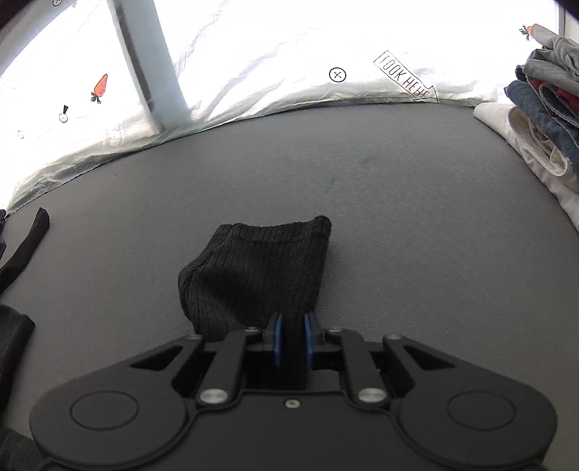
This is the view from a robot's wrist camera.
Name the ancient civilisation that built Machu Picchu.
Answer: Machu Picchu was built by the Inca.
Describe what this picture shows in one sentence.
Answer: A black gripper is positioned over a dark ribbed piece of fabric on a grey surface, with a white printed sheet behind it and a stack of folded clothes at the right.
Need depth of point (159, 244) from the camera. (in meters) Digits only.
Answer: 0.243
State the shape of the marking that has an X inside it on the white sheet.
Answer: A circle
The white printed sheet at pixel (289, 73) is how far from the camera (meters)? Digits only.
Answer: 0.371
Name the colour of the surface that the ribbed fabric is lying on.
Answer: The surface is grey.
